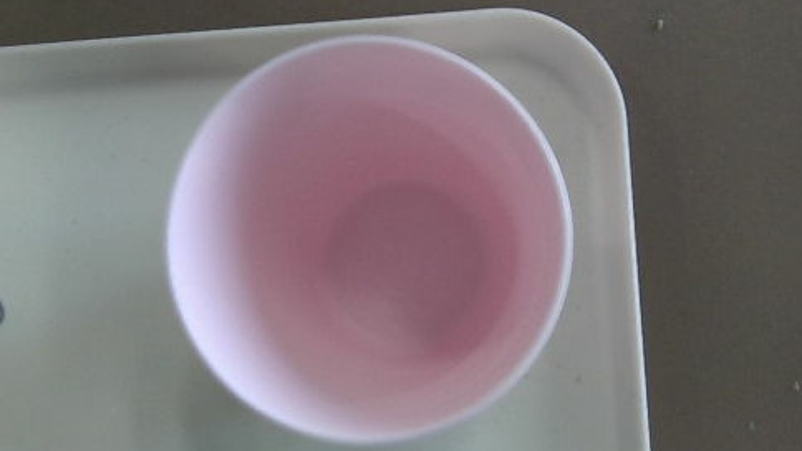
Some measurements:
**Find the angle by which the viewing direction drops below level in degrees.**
Roughly 82°

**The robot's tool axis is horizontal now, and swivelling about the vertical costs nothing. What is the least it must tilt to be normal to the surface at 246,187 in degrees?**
Roughly 6°

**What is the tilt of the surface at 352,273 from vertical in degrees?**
Roughly 88°

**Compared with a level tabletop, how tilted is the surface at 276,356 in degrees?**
Roughly 85°

